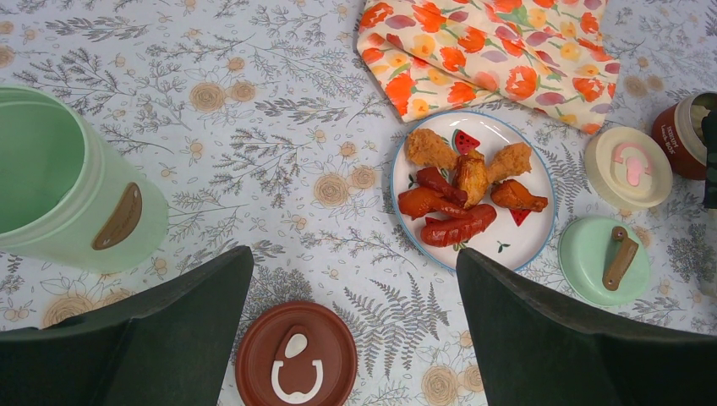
Camera-frame coordinates of the food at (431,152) (x right, y down, z forward), in meters? Answer: (0.080, -0.061, 0.410)
Express the location of the dark red lid relative to the camera as a 3D vector in meters, with the axes being x right, y down, z forward. Answer: (-0.052, 0.157, 0.337)
